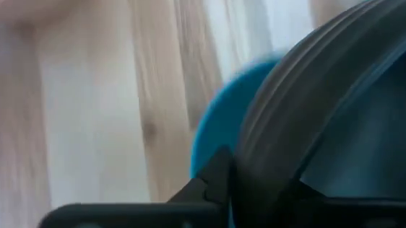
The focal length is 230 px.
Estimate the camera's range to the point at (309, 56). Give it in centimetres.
7.0 centimetres.
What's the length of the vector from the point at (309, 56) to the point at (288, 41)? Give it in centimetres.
16.5 centimetres.
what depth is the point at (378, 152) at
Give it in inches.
4.5 inches.
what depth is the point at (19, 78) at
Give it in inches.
8.6 inches.
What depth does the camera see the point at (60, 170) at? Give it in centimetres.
21.1 centimetres.
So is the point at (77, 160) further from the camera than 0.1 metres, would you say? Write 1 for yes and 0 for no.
1
